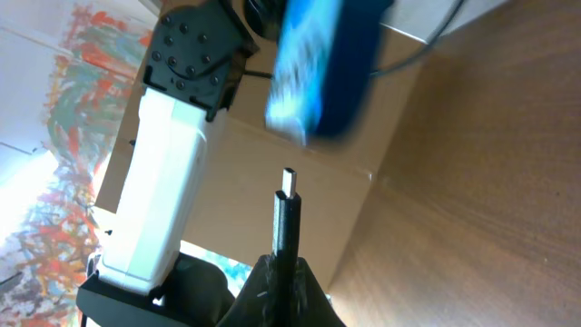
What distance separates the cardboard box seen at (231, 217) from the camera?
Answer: 34.5 in.
